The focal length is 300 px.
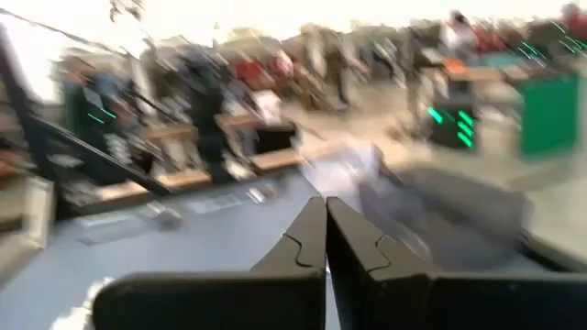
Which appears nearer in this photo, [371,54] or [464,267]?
[464,267]

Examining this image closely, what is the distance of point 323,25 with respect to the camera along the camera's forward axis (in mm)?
4160

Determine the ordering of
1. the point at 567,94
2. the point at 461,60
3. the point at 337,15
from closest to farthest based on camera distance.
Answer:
1. the point at 567,94
2. the point at 461,60
3. the point at 337,15

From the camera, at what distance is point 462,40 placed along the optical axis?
339.2cm

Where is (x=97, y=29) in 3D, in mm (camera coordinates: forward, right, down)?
(2759, -1811, -1262)

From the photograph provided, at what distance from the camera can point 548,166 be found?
257.0 centimetres

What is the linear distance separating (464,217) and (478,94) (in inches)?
136.51

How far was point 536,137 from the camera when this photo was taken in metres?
2.795

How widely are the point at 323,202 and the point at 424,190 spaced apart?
1.481 feet

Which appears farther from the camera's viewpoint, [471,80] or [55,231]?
[471,80]

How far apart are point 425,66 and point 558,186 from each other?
208.7cm

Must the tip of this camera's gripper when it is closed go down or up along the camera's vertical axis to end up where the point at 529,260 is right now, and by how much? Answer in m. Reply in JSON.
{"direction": "down", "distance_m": 0.097}

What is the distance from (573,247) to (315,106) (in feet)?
11.326

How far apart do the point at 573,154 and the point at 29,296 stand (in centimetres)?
376.7

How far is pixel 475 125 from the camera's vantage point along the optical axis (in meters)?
3.135

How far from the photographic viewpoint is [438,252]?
1.085 ft

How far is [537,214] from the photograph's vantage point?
190.6cm

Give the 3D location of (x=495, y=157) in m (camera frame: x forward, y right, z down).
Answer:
(2.923, 1.999, -0.081)

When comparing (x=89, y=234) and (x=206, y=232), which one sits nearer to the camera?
(x=206, y=232)

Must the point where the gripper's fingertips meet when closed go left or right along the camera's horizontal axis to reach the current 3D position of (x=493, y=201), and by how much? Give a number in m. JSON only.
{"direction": "right", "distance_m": 0.258}

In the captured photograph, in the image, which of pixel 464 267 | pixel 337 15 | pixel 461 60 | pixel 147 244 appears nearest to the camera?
pixel 464 267

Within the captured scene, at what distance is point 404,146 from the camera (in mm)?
3706

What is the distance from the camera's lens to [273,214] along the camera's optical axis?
0.587 metres

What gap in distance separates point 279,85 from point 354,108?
1211 millimetres

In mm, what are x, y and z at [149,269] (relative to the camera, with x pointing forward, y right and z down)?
(464, -222, 163)

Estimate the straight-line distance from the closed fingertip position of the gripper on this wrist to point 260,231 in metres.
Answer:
0.439

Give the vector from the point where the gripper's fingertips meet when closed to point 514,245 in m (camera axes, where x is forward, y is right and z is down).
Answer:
(0.233, 0.245, 0.074)
